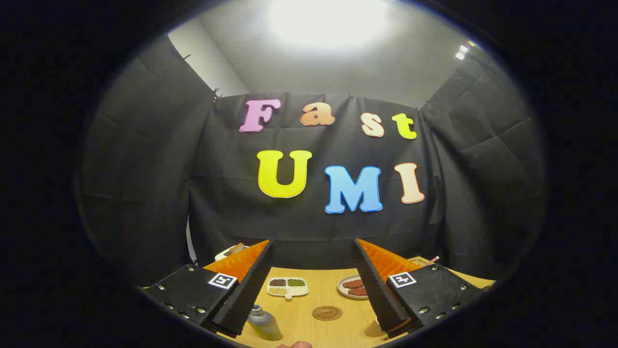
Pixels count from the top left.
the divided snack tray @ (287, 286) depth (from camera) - 48.0 centimetres.
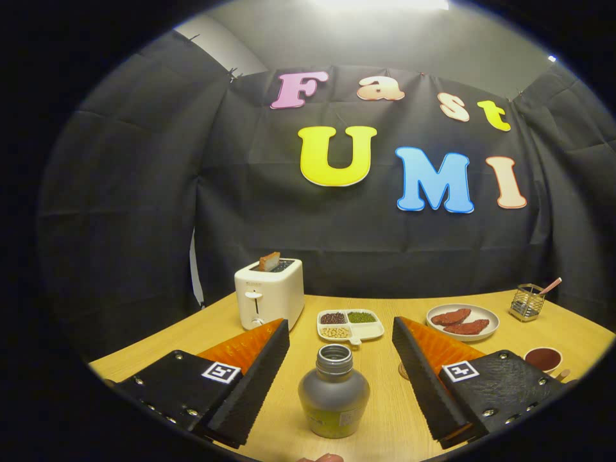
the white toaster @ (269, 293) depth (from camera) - 39.4 centimetres.
